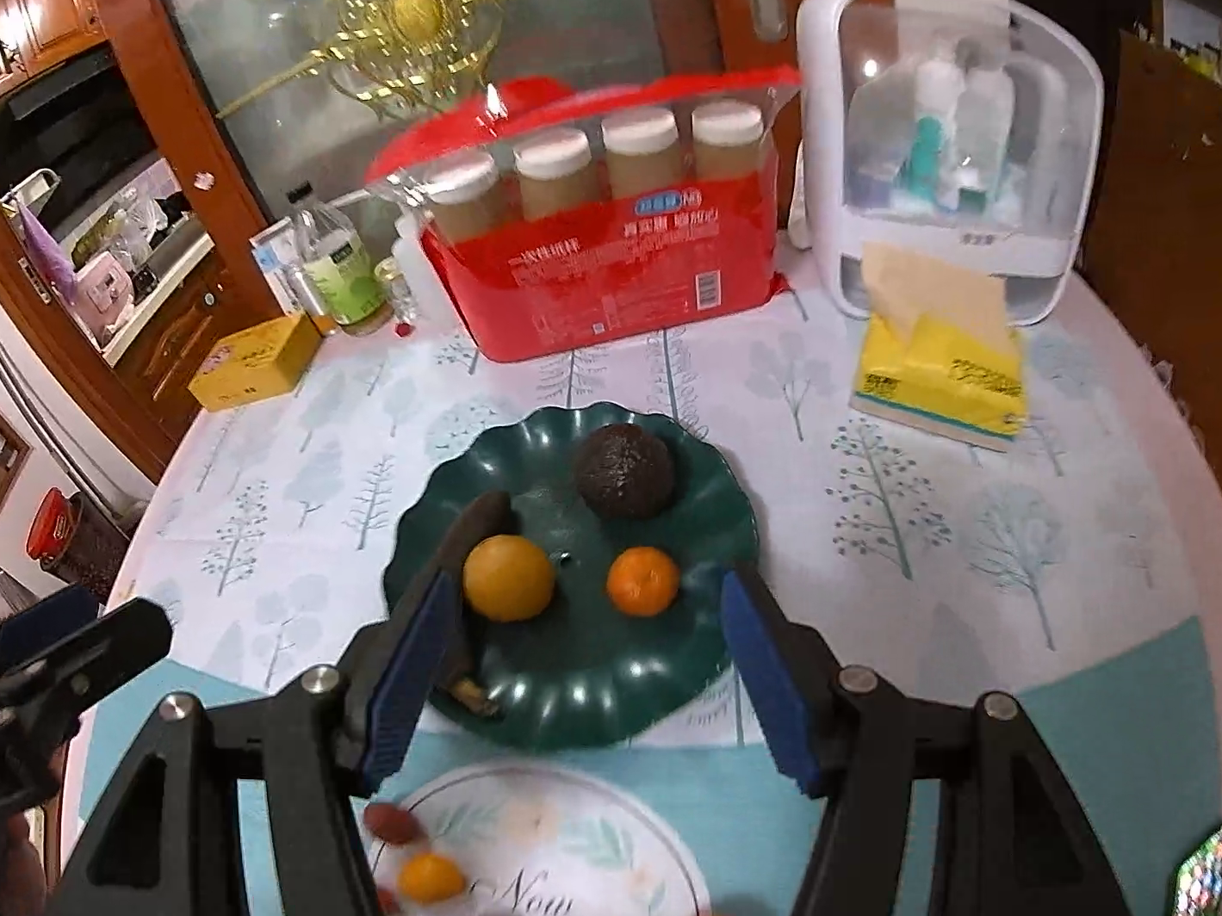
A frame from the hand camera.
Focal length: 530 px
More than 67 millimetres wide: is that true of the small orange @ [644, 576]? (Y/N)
N
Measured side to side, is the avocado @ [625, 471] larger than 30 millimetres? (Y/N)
Y
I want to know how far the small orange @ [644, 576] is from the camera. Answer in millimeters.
280 millimetres
